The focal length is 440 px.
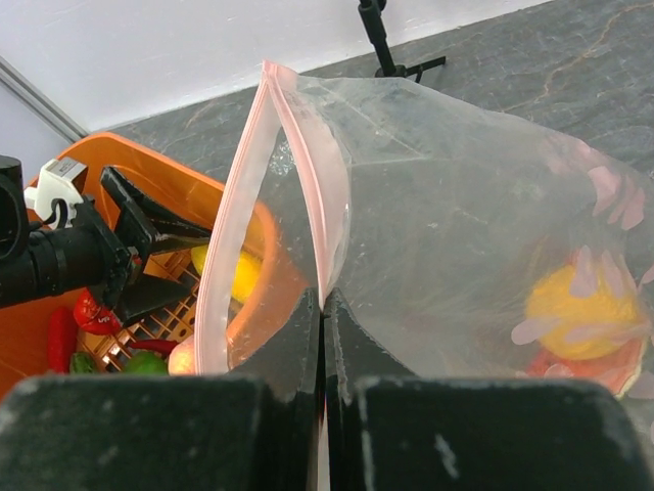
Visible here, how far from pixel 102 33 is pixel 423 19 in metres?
0.521

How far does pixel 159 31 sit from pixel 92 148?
0.323 metres

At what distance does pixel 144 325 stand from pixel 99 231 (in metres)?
0.159

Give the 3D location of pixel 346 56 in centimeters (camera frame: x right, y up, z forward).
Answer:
(3.1, 28.9, 67.7)

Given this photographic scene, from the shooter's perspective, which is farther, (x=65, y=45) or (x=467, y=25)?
(x=65, y=45)

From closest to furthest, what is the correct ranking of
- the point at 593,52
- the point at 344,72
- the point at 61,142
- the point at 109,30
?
the point at 593,52
the point at 344,72
the point at 109,30
the point at 61,142

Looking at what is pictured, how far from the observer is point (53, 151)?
2.958 feet

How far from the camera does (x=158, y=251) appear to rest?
1.267ft

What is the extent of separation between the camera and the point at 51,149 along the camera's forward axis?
89.6cm

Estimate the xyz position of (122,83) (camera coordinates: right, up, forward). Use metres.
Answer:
(-0.378, 0.299, 0.813)

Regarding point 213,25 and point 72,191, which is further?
point 213,25

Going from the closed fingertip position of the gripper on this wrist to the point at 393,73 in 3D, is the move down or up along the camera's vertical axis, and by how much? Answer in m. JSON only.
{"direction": "up", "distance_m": 0.207}

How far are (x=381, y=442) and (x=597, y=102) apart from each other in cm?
52.4

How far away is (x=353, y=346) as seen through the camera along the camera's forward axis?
0.093m

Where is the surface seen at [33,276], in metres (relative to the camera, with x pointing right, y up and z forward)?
(-0.234, -0.025, 0.350)

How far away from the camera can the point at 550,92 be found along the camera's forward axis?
0.480 m

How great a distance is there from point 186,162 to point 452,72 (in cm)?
41.4

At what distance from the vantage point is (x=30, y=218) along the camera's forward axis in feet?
1.416

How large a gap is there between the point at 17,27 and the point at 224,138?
0.419 meters

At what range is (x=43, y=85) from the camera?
33.27 inches

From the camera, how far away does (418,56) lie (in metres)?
0.605

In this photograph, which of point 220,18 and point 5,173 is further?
point 220,18

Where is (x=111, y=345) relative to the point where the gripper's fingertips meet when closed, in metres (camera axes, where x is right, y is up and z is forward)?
(-0.248, -0.098, 0.360)

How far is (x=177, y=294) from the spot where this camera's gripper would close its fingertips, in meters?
0.368

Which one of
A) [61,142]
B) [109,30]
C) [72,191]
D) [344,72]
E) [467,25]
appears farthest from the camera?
[61,142]

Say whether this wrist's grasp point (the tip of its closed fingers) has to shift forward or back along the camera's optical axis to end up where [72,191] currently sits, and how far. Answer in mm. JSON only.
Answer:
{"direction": "forward", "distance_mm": 265}

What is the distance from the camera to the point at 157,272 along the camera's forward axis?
0.521 meters
